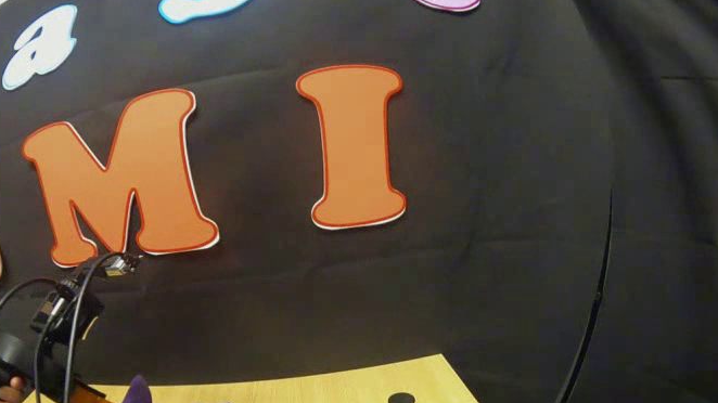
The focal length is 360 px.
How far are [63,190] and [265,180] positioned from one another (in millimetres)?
352

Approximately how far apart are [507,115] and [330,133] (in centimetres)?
32.2

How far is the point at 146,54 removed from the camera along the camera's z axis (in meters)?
0.435

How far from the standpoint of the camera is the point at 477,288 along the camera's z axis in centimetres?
65.9

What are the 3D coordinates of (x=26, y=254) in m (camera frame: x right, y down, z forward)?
(-0.626, 0.070, 0.430)

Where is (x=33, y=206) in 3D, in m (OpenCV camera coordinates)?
(-0.569, -0.031, 0.419)

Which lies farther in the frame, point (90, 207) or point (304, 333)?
point (304, 333)

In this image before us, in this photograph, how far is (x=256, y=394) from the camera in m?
0.586

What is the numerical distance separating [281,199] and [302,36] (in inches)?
11.72

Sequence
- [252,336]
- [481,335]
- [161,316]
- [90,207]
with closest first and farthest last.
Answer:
[90,207] → [161,316] → [252,336] → [481,335]

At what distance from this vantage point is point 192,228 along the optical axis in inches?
19.51

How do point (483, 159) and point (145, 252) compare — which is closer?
point (145, 252)

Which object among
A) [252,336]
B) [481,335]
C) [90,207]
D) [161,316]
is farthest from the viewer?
[481,335]

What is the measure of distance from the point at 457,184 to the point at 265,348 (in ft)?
1.676

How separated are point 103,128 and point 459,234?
0.640 m

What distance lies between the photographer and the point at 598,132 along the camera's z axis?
61.3 cm

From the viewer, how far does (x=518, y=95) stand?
1.884 ft

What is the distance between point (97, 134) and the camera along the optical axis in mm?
429

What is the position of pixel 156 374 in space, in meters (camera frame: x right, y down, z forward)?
(-0.444, 0.415, 0.578)

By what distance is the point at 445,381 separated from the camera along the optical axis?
2.019 ft

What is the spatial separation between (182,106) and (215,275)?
1.043 feet

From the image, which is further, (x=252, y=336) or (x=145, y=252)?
(x=252, y=336)

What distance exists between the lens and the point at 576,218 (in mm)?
644
